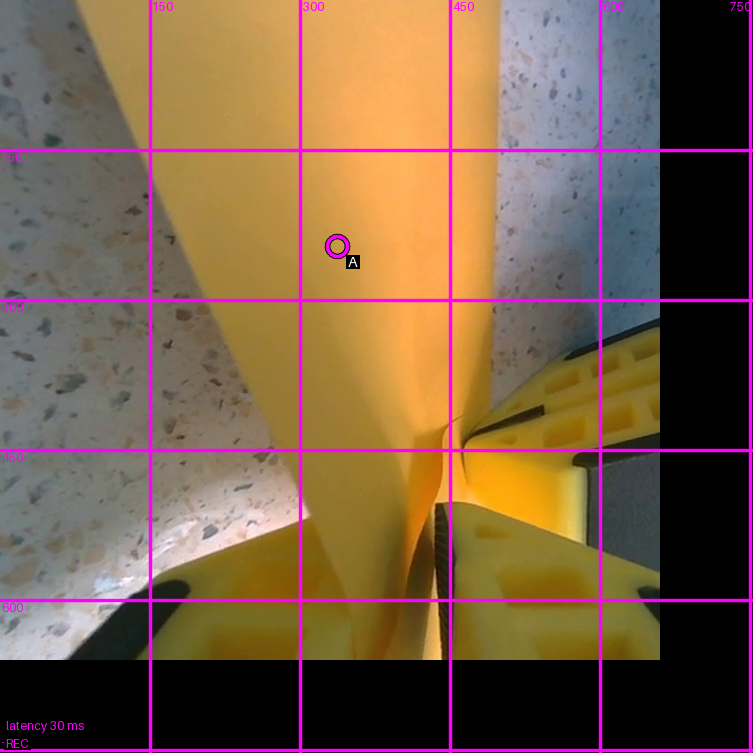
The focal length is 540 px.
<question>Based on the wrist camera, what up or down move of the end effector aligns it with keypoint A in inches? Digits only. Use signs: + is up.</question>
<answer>+1.7</answer>
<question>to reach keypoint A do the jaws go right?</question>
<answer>no</answer>
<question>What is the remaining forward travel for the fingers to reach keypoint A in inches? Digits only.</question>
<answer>0.9</answer>
